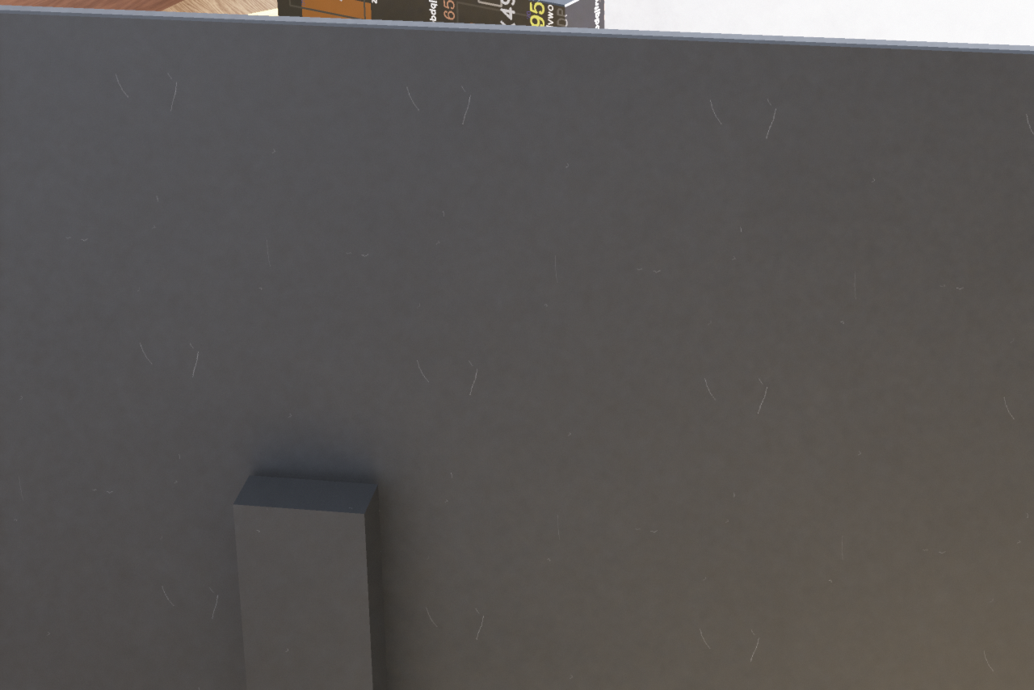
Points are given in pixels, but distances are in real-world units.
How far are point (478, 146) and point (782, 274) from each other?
0.127m

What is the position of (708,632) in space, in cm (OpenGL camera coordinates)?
(7.9, -11.9, -101.4)

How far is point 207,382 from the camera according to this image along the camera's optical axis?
1004 millimetres

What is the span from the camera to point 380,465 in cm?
100.7

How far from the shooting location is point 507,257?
3.137ft

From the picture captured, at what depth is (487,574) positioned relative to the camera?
1.021 meters

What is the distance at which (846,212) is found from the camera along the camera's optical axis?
3.031ft

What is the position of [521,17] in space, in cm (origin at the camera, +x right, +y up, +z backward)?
(0.2, 17.8, -132.4)

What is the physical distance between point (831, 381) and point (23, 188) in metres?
0.332

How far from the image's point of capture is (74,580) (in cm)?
105.8

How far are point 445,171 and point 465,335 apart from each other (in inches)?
2.76

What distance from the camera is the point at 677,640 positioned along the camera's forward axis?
1.019 metres

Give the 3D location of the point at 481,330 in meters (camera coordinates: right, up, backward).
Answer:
(-0.014, 0.006, -0.972)

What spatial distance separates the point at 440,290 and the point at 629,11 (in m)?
4.316

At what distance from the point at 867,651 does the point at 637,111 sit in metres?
0.251

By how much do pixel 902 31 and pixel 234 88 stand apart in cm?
412.0

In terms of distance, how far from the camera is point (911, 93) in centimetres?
89.9

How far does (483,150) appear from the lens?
938 millimetres
